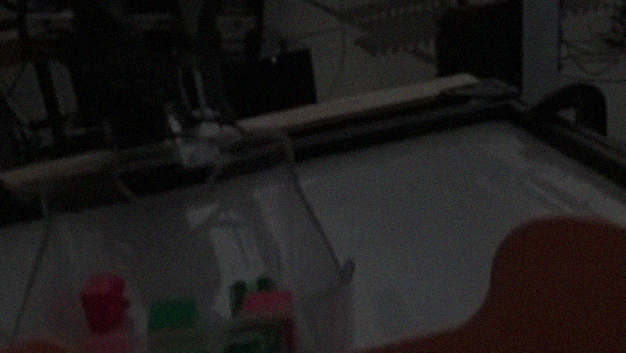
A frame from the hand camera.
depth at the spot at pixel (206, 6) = 59.2 cm
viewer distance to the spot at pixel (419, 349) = 34.3 cm
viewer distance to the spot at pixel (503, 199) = 63.9 cm
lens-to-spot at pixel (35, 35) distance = 56.7 cm
